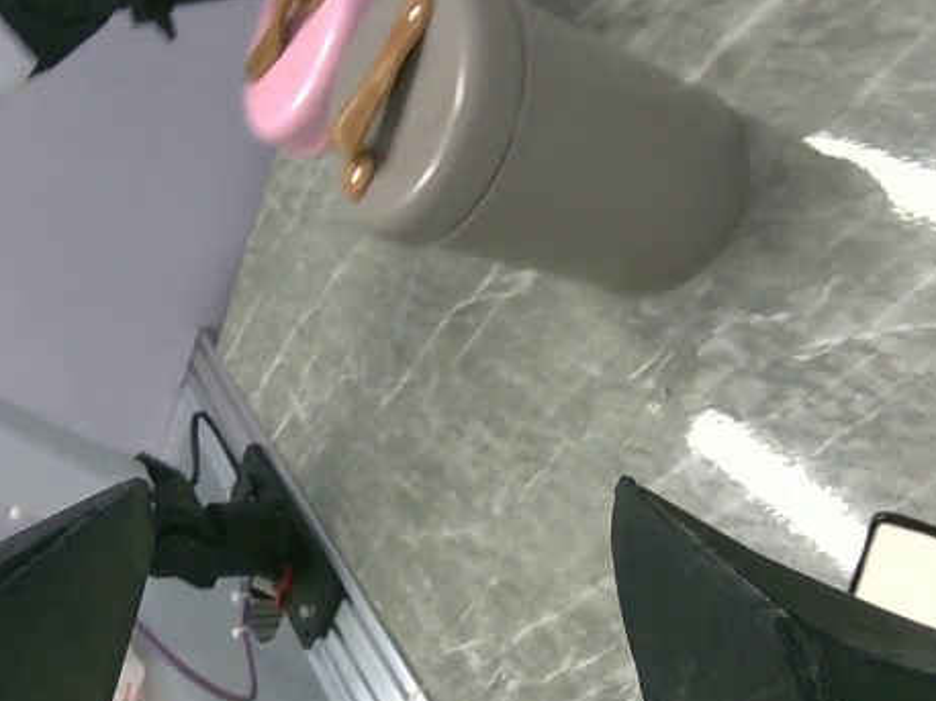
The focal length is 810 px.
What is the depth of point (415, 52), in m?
0.29
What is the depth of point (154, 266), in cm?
81.9
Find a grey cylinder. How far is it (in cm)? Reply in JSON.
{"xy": [528, 148], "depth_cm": 28.5}
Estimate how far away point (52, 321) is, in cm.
80.6
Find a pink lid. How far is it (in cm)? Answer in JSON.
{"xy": [289, 103], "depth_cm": 35.7}
